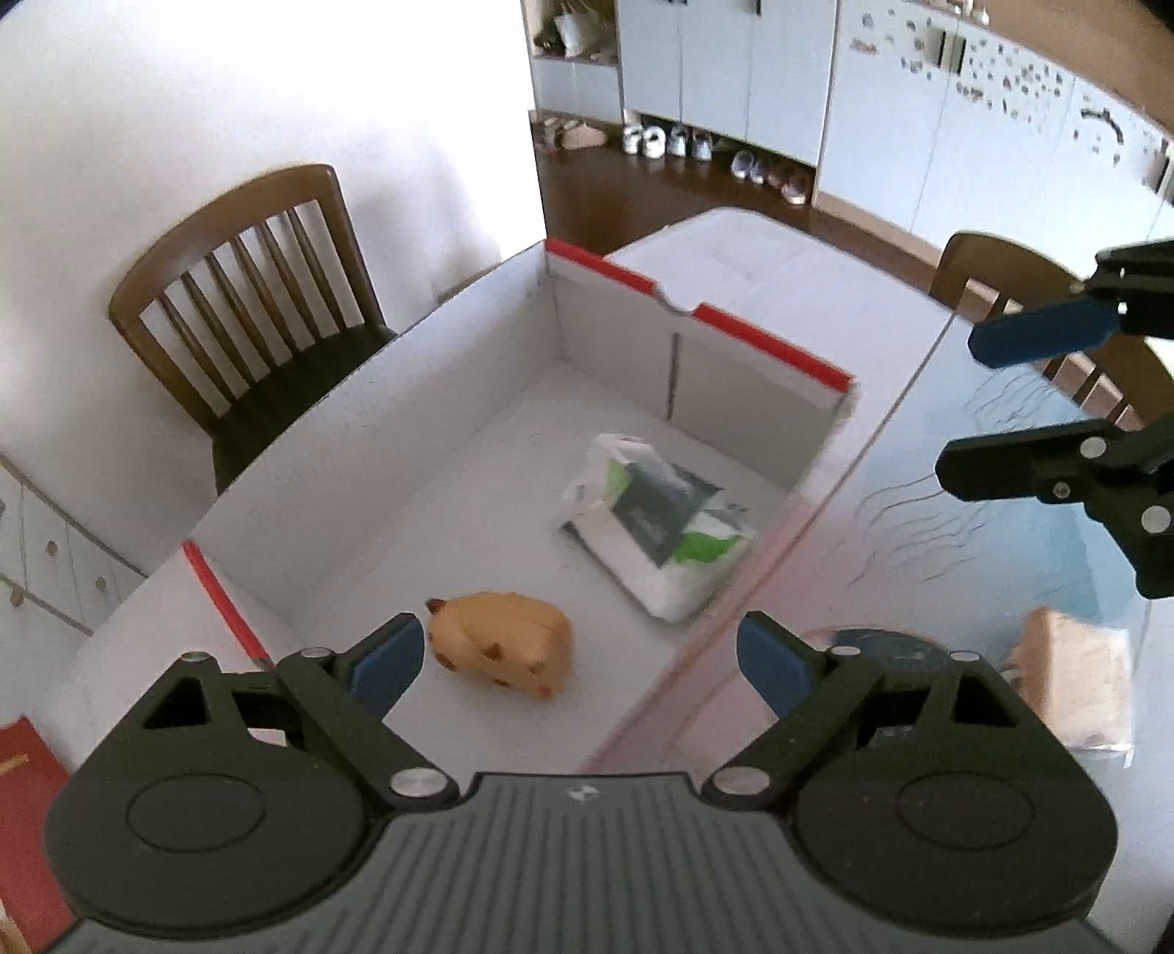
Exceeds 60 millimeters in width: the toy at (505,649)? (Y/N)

N

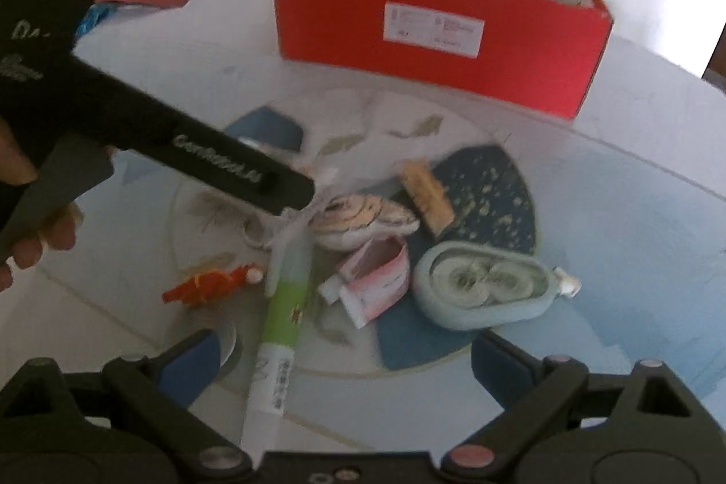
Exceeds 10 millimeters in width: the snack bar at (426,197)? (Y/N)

Y

